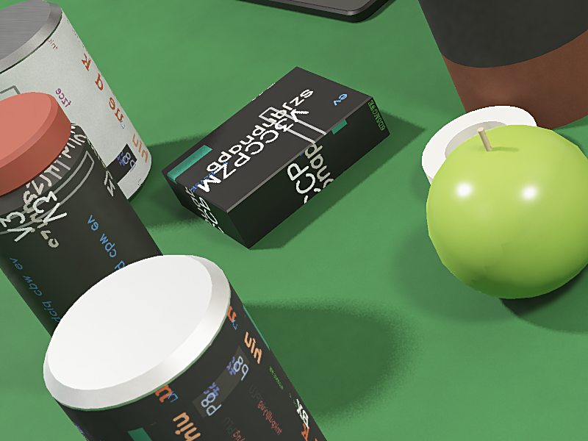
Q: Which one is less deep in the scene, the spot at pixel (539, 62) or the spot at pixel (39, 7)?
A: The spot at pixel (539, 62) is closer.
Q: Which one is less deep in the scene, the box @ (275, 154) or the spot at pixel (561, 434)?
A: The spot at pixel (561, 434) is closer.
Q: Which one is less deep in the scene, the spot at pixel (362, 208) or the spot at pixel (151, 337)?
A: The spot at pixel (151, 337) is closer.
